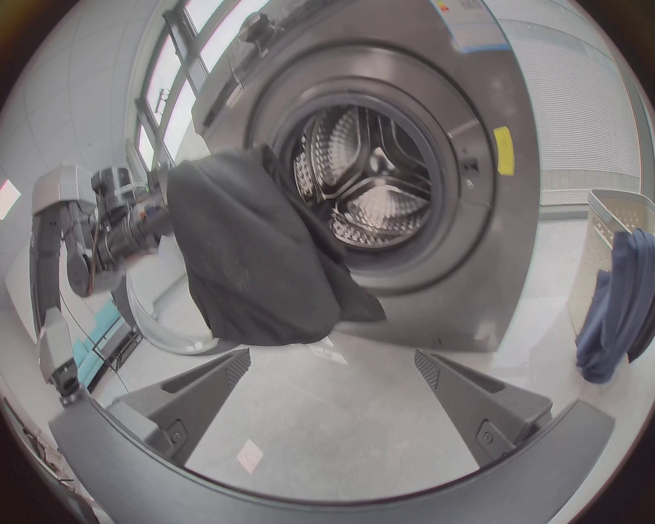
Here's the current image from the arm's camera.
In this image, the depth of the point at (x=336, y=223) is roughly 654 millimetres.
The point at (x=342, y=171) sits 554 millimetres from the camera.
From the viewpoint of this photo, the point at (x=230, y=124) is 279 millimetres away.
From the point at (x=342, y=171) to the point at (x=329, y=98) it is 373 millimetres.
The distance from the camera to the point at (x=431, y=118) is 161 millimetres.
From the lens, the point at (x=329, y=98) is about 192 millimetres away.
